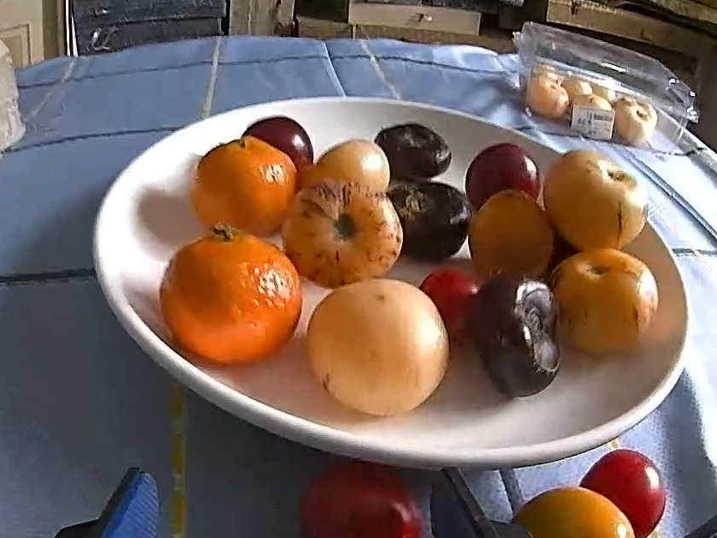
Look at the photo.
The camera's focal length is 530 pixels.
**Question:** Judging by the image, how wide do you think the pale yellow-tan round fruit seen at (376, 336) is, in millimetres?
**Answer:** roughly 43mm

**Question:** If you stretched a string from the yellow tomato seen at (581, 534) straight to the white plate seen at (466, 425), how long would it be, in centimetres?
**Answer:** roughly 5.6cm

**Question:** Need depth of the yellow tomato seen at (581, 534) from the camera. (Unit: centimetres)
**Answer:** roughly 11.3cm

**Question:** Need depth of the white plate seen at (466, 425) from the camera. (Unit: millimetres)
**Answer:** roughly 162mm

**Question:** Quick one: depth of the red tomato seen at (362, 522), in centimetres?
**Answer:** roughly 12.6cm

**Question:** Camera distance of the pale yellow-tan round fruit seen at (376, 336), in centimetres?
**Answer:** roughly 15.5cm

